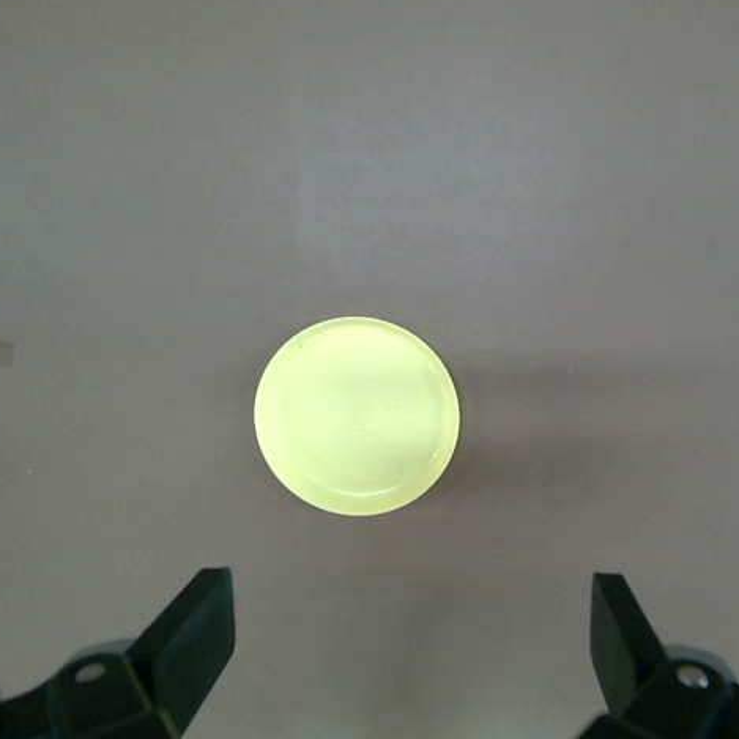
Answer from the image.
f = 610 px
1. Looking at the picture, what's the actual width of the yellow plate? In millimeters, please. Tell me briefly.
About 188 millimeters across.
